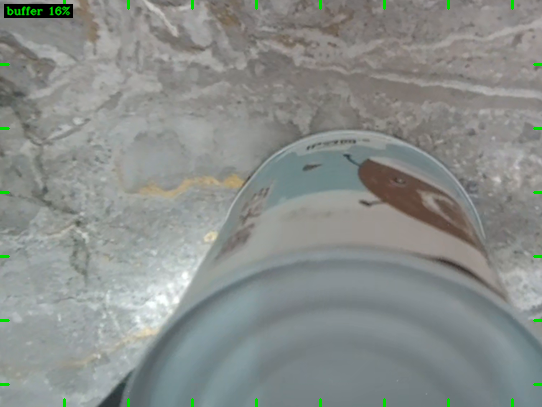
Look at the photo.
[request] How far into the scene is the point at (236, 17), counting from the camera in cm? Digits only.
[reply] 12.0
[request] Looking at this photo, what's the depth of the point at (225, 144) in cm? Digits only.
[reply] 13.4
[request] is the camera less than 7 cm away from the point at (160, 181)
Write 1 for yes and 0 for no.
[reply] 0
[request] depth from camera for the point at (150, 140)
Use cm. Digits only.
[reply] 13.7
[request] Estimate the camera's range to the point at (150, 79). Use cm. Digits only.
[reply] 13.1
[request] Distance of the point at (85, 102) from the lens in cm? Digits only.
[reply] 13.7
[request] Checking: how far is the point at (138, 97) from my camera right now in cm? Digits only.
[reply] 13.3
